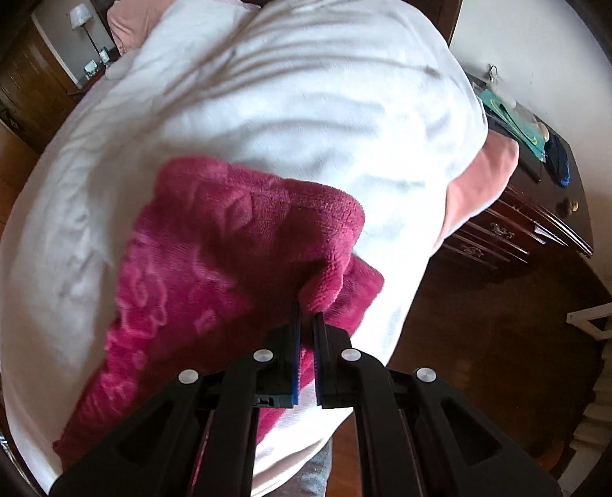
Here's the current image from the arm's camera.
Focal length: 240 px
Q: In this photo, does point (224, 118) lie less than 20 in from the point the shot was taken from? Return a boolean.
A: True
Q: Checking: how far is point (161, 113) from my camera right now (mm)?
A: 307 mm.
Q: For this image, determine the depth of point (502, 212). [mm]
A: 411 mm.
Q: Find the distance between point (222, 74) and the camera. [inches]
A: 10.1 in.
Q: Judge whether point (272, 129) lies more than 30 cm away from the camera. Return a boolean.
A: False
